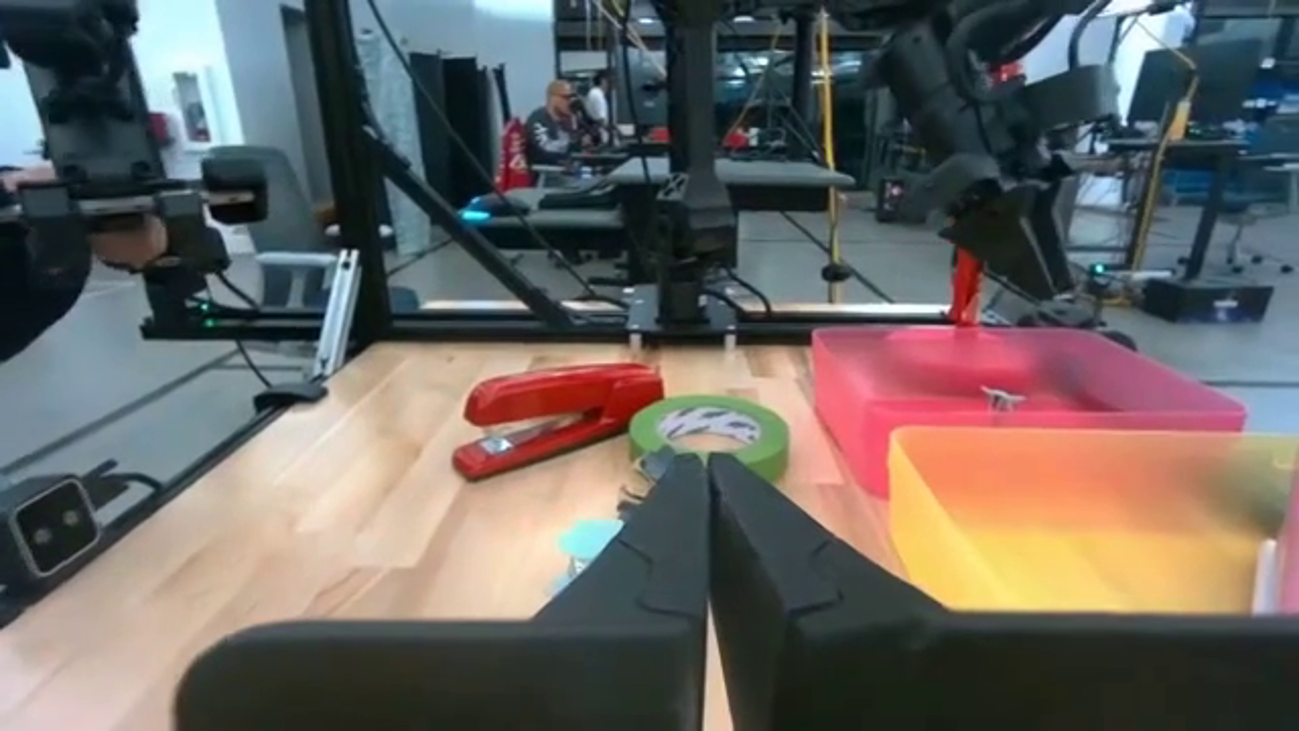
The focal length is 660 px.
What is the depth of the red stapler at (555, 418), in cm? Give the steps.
Physical size ≈ 6.2 cm
Edge pixels: (541, 371), (565, 449)
Apparent size = √((565 − 541)² + (449 − 371)²) = 82 px
Depth = focal length × physical size / apparent size = 660 × 6.2 / 82 = 49.9 cm
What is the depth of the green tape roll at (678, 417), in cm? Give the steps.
Physical size ≈ 12.0 cm
Edge pixels: (632, 421), (789, 444)
Apparent size = √((789 − 632)² + (444 − 421)²) = 159 px
Depth = focal length × physical size / apparent size = 660 × 12.0 / 159 = 49.8 cm
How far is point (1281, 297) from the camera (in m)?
3.987
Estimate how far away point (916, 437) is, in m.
0.398
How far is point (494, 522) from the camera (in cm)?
42.3
